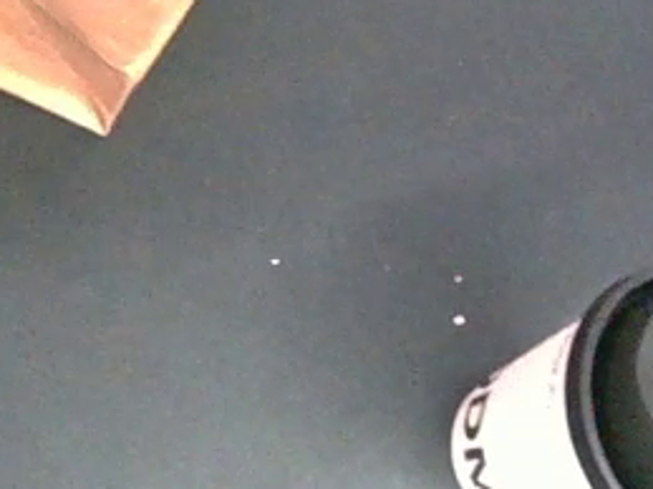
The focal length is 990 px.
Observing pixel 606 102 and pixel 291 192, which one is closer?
pixel 291 192

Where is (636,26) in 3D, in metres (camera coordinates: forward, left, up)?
(0.492, -0.156, 0.110)

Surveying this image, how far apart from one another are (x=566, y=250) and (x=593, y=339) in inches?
5.85

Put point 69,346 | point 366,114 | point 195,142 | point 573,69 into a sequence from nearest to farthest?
point 69,346 → point 195,142 → point 366,114 → point 573,69

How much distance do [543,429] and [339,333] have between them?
0.103 m

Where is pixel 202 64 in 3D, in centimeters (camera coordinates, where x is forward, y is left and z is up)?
(40.1, 5.0, 7.3)

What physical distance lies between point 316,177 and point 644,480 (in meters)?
0.183

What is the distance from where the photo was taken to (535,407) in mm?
312

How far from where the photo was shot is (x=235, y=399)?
0.363m

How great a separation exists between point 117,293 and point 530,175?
19.1cm

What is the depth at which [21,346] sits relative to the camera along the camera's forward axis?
0.343 meters

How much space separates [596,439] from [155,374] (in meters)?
0.157

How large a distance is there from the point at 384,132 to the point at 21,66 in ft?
0.493

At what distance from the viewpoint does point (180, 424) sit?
0.354m

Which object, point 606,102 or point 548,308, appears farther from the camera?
point 606,102

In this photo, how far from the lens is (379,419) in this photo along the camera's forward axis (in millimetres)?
380

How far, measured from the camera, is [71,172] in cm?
36.8

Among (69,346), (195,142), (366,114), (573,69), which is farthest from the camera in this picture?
(573,69)

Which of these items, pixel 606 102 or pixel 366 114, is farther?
pixel 606 102

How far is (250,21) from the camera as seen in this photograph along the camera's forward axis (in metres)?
0.415

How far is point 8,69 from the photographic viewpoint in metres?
0.358

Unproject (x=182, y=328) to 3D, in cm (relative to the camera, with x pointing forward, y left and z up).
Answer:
(36.5, 5.2, -3.1)

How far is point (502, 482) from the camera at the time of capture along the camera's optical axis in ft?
1.120
